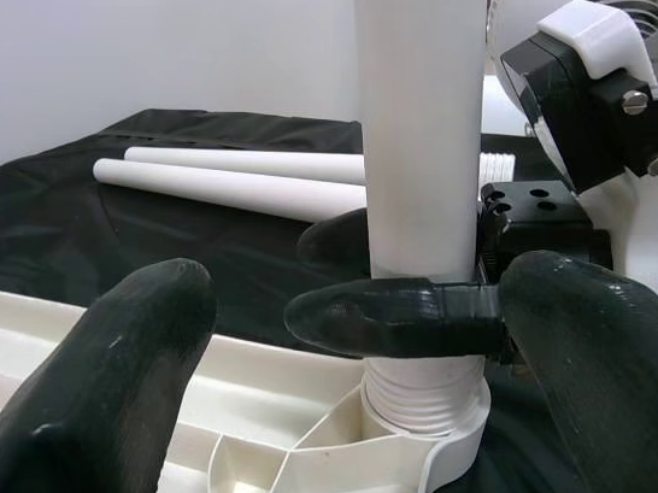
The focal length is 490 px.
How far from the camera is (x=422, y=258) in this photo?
0.550 ft

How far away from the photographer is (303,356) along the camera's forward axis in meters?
0.24

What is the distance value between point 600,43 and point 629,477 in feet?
0.35

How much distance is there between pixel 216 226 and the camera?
16.13 inches

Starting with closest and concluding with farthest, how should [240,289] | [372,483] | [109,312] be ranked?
[109,312]
[372,483]
[240,289]

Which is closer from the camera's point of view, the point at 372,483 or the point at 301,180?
the point at 372,483

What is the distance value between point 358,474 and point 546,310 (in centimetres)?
14.6

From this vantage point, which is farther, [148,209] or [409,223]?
[148,209]

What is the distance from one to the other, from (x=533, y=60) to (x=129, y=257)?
0.33m

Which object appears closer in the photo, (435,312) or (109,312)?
(109,312)

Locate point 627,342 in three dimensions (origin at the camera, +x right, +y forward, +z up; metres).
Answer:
(0.041, 0.066, -0.013)

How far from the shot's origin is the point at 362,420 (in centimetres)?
22.4

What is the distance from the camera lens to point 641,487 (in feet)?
0.20

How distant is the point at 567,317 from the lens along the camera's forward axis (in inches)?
3.12

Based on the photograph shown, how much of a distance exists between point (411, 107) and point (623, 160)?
0.06 meters

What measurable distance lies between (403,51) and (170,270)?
0.315ft

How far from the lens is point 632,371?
0.210ft

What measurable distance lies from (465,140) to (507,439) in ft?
0.49

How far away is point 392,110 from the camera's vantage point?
0.495 feet

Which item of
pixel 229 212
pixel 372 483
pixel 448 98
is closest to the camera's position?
pixel 448 98

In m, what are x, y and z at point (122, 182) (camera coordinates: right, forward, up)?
(-0.203, 0.474, 0.062)

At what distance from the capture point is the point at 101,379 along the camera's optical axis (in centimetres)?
5.9

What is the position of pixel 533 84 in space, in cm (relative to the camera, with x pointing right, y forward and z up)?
(5.5, 13.3, 4.3)
